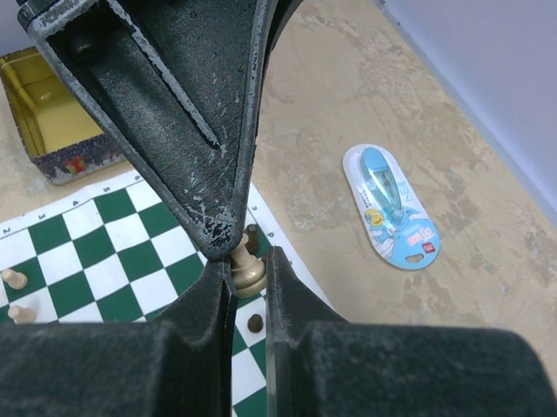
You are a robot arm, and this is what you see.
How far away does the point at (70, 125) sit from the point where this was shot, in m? That's 0.45 m.
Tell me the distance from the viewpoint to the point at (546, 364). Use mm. Depth: 384 mm.
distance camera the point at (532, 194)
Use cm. 49 cm or so.
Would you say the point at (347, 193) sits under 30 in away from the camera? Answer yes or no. yes
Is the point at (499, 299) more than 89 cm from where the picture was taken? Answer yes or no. no
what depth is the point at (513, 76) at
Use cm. I'd say 49 cm.
